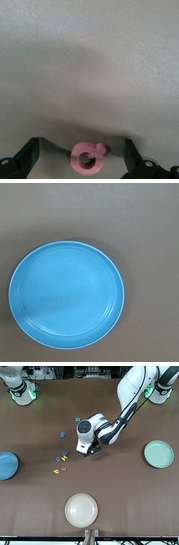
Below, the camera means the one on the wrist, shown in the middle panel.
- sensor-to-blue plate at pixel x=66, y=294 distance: 410 mm
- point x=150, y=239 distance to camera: 403 mm
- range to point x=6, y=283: 400 mm
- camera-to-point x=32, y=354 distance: 438 mm
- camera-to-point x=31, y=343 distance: 432 mm
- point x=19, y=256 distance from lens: 391 mm
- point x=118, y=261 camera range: 407 mm
